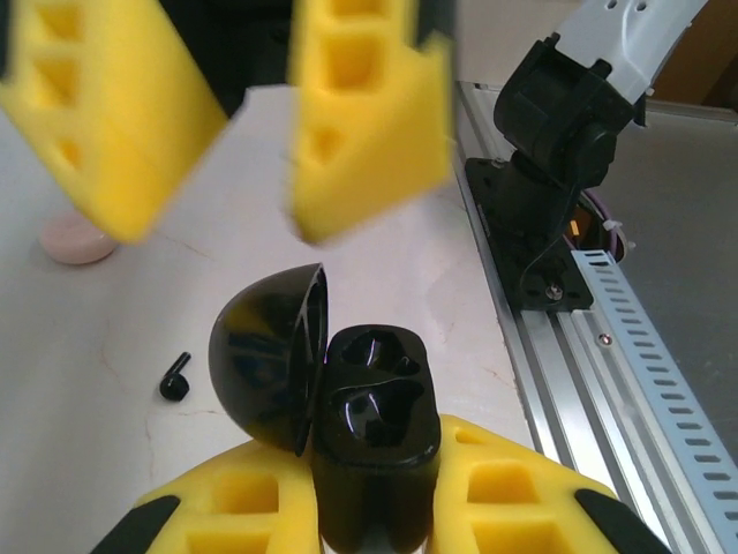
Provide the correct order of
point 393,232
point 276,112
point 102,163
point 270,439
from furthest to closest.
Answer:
point 276,112 > point 393,232 > point 102,163 > point 270,439

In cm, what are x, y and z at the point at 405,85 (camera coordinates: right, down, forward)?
(0.6, -3.1, 7.4)

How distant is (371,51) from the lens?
0.078 metres

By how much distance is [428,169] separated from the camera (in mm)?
89

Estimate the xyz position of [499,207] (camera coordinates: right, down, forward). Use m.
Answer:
(0.113, -0.058, 0.393)

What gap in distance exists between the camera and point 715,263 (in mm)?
434

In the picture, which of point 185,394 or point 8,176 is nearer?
point 185,394

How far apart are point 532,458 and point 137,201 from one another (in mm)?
92

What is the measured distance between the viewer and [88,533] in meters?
0.212

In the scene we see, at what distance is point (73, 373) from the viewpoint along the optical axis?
0.265 m

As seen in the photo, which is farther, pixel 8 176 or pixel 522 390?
pixel 8 176

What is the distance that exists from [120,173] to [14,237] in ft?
1.038

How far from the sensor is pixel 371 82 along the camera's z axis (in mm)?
81

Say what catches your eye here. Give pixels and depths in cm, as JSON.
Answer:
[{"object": "pale pink case", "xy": [77, 240], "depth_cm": 31.1}, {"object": "aluminium rail", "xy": [623, 346], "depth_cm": 34.1}, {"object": "black charging case", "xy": [375, 398], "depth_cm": 7.9}]

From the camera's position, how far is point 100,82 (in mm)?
86

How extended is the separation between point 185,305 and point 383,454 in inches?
10.93

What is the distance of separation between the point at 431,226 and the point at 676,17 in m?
0.220

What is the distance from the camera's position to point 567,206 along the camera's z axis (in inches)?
14.19
